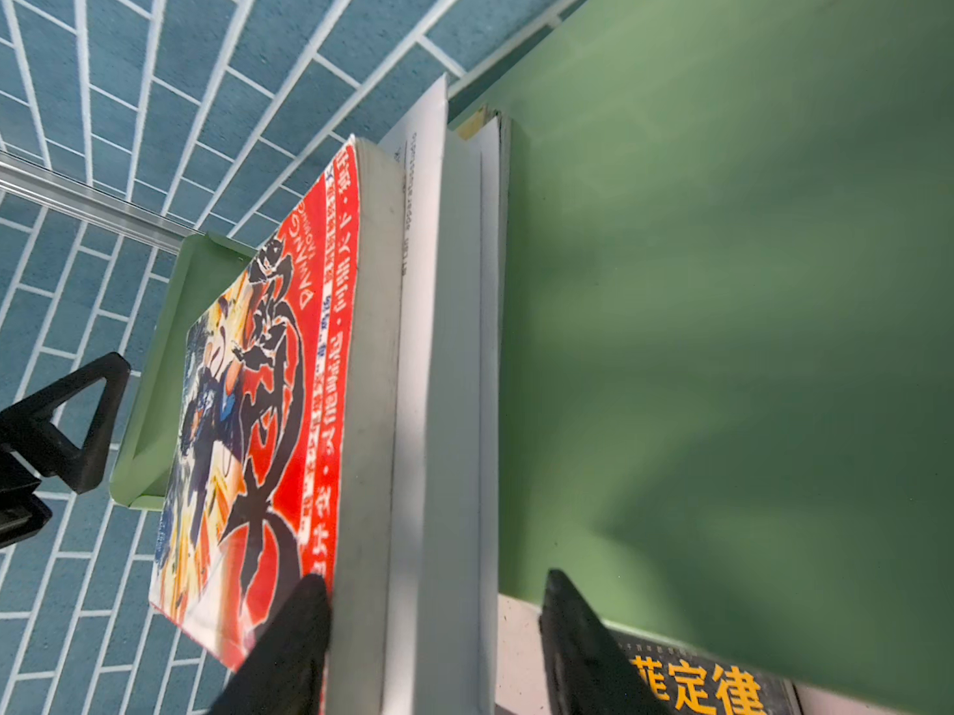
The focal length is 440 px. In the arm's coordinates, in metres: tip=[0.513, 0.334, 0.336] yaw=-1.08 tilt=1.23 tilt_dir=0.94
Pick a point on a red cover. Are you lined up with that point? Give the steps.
Red cover: pixel (250, 518)
Where the gripper would land, going straight down: (506, 598)
Offset right in the picture ≈ -0.072 m
Offset up in the picture ≈ 0.024 m
Picture right, in the arm's axes = (cos(yaw), sin(yaw)) = (cos(-1.08), sin(-1.08)) = (0.471, -0.882)
Picture up, in the arm's axes = (-sin(yaw), cos(yaw)) = (0.882, 0.471)
Move = offset right × picture right + offset up × picture up = -0.072 × (0.471, -0.882) + 0.024 × (0.882, 0.471) = (-0.013, 0.075) m
New position = tip + move = (0.513, 0.334) + (-0.013, 0.075) = (0.500, 0.409) m
Distance to move = √((-0.013)² + 0.075²) = 0.076 m
Lined up (within 0.02 m)? 0.076 ≥ 0.02, so no
